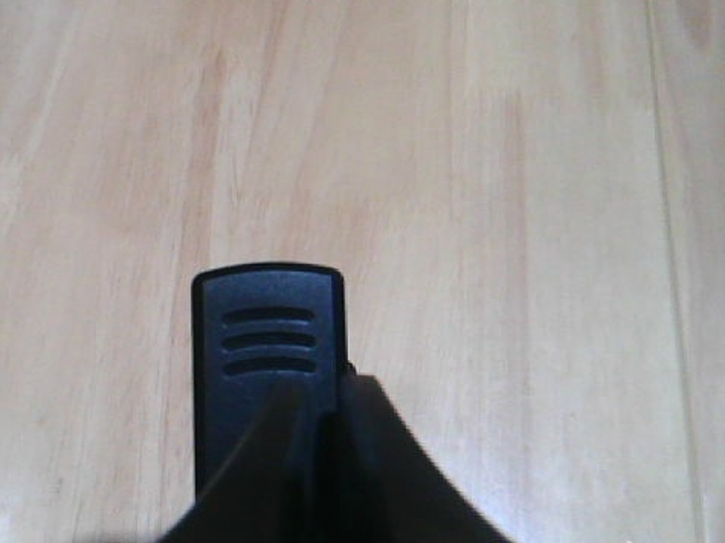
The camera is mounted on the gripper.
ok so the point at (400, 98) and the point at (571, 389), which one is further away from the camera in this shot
The farther one is the point at (400, 98).
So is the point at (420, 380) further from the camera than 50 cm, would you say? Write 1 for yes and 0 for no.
0
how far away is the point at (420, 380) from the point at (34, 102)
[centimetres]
roughly 18 cm
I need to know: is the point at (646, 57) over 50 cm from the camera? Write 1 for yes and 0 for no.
0
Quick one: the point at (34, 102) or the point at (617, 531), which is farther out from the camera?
The point at (34, 102).
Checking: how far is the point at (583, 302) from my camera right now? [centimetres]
That's 25 cm.
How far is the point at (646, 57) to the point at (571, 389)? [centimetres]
My estimate is 14 cm.
